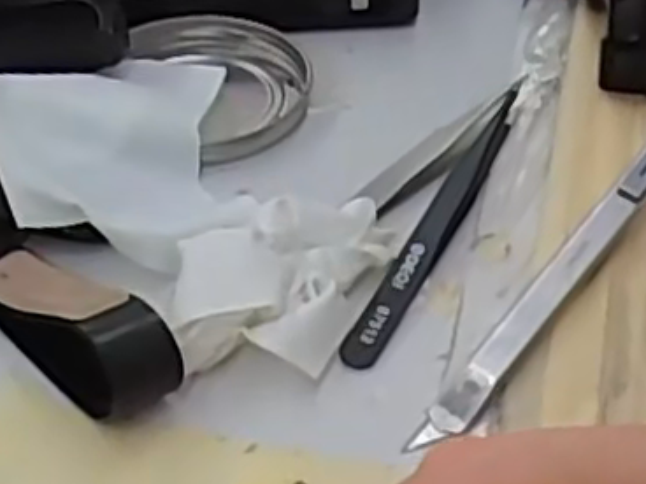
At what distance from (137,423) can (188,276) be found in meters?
0.041

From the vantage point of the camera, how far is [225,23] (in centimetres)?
42.9

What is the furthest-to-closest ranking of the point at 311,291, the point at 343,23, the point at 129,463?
1. the point at 343,23
2. the point at 311,291
3. the point at 129,463

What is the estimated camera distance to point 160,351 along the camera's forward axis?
0.291 m

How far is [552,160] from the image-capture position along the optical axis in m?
0.379

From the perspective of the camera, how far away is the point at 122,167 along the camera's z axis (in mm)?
359

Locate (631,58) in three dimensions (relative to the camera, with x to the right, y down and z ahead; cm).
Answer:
(10.8, -6.4, 39.2)

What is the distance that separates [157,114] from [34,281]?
8.1cm

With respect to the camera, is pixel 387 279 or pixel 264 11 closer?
pixel 387 279

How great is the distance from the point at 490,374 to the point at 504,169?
0.307ft

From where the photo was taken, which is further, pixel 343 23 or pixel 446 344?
pixel 343 23

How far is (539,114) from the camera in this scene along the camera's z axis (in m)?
0.399

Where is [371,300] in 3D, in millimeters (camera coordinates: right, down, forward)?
(14, 17, 324)

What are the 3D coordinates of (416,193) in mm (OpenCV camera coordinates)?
(30, -15, 363)

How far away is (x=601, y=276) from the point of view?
326 millimetres

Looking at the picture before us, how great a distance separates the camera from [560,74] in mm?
412

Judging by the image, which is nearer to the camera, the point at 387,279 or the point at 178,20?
the point at 387,279

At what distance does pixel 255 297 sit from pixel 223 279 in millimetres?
10

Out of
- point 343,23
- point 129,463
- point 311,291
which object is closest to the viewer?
point 129,463

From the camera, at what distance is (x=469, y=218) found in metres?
0.354

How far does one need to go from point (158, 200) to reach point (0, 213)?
0.046 metres

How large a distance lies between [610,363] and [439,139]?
10.3 centimetres

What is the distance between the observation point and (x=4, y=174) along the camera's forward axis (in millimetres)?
340
